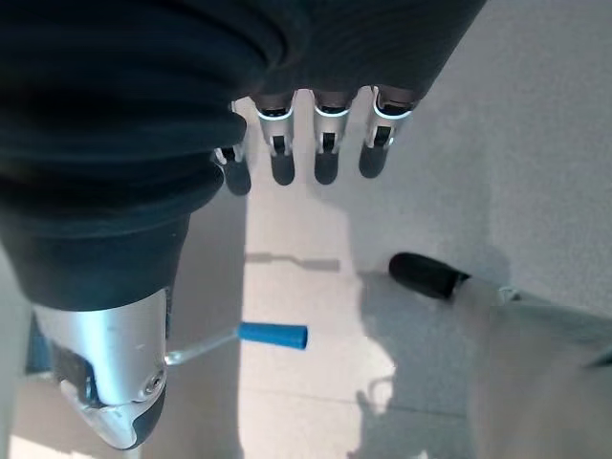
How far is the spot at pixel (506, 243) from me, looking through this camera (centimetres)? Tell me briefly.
It's roughly 56.7 centimetres from the lens.
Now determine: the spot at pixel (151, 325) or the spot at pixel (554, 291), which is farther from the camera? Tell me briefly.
The spot at pixel (554, 291) lies farther out.
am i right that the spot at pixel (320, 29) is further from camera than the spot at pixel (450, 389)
no
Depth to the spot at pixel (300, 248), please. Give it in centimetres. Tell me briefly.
About 67.6 centimetres from the camera.
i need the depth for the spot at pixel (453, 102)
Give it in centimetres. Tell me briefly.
61.4 centimetres, roughly.
